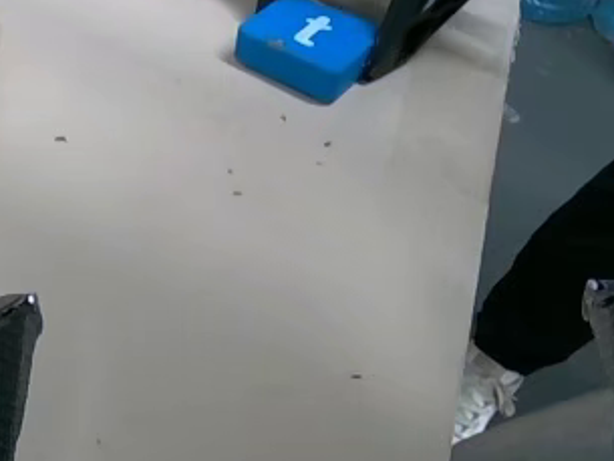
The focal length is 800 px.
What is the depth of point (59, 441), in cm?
13.0
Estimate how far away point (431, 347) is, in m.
0.16
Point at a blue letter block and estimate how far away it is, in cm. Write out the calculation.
Location: (300, 41)
Edges: (248, 20), (361, 68)
Apparent size = sqrt((361 - 248)^2 + (68 - 20)^2) = 123 px
Physical size ≈ 3.3 cm
Depth = focal length * physical size / apparent size = 800 * 3.3 / 123 = 21.5 cm
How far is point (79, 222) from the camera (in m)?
0.17
